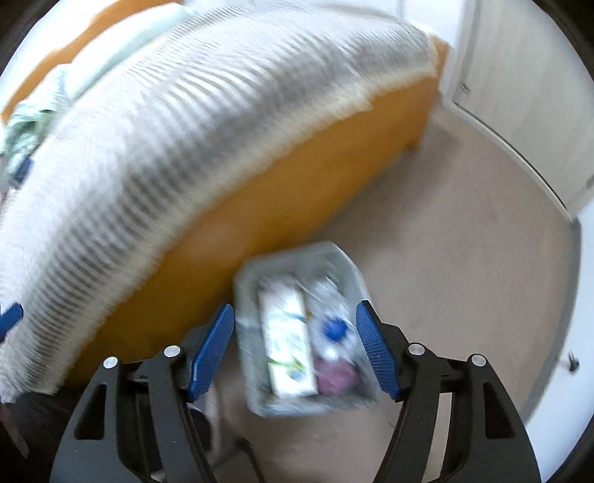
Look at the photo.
Looking at the trash bin at x=297, y=407 and pixel x=316, y=342, the one further back is pixel x=316, y=342.
Looking at pixel x=433, y=72 and pixel x=432, y=239, the one further back is pixel x=432, y=239.
Looking at pixel x=150, y=332 and pixel x=253, y=127, the one further back is pixel x=150, y=332.
Looking at pixel x=154, y=250 and pixel x=375, y=95, the one further back is pixel x=375, y=95.
The distance from pixel x=150, y=332 to pixel x=253, y=127 is 37.3 cm.
